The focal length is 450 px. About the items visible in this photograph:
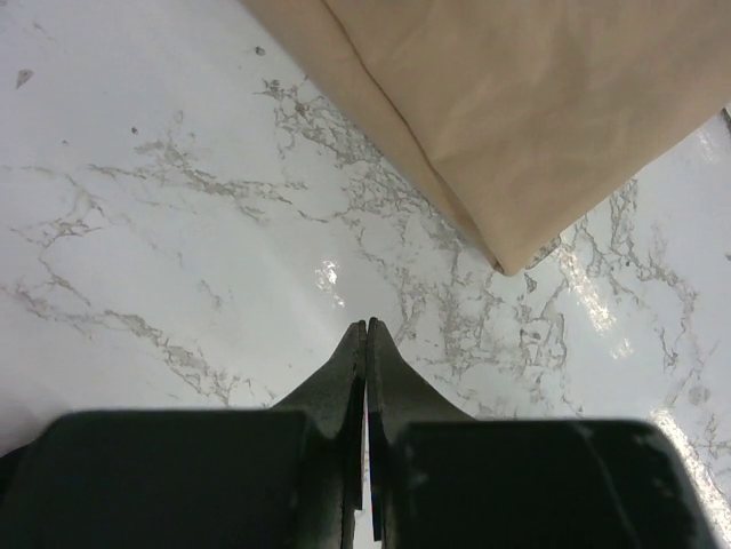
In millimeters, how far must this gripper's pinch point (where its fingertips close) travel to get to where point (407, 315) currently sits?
112

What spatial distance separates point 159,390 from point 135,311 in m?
0.050

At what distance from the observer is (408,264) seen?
25.3 centimetres

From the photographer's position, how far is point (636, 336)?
26.1 cm

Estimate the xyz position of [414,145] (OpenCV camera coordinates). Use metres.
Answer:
(0.022, -0.068, 0.235)

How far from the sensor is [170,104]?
0.237 meters

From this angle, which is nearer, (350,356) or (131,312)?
(350,356)

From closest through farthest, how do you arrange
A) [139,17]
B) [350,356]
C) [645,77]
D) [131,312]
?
1. [350,356]
2. [645,77]
3. [139,17]
4. [131,312]

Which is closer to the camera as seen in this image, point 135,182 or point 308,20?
point 308,20

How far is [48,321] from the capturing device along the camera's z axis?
26.1 cm

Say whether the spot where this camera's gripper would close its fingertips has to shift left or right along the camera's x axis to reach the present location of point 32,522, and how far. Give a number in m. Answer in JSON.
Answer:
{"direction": "left", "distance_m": 0.021}

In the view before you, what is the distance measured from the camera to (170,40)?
23.0 cm

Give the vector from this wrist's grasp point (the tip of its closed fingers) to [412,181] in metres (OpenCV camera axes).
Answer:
(0.023, -0.069, 0.091)

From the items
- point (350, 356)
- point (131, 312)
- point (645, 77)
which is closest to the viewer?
point (350, 356)

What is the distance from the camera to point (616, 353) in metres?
0.264

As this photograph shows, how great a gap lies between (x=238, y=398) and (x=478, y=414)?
14.6cm

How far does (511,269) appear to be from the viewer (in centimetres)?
22.7

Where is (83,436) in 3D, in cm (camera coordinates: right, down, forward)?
(-2.1, 1.2, 3.3)

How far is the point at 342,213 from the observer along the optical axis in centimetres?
24.8

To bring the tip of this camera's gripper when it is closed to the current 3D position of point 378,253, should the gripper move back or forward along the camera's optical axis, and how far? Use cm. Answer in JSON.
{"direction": "forward", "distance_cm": 10.3}

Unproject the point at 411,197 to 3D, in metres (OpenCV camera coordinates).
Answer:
(0.022, -0.043, 0.246)

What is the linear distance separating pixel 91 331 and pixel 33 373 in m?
0.047

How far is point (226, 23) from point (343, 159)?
0.297ft

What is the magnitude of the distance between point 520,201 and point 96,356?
25.5cm

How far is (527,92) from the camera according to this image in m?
0.207

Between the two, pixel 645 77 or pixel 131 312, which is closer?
pixel 645 77

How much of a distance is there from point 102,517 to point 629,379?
297 mm
